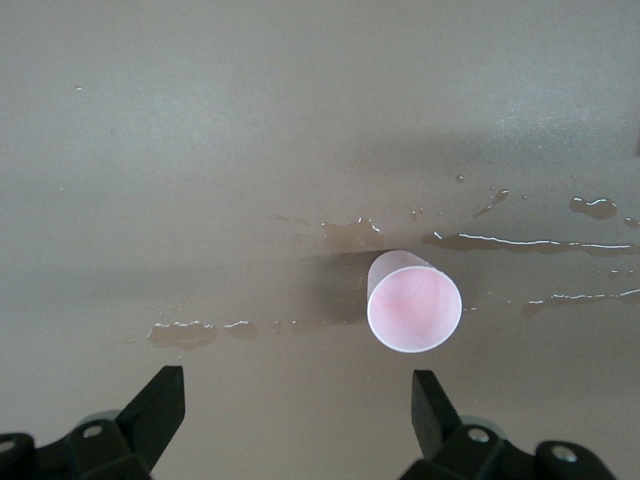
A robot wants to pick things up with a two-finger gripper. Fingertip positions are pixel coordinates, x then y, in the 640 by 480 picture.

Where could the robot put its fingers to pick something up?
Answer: [[381, 251], [396, 278]]

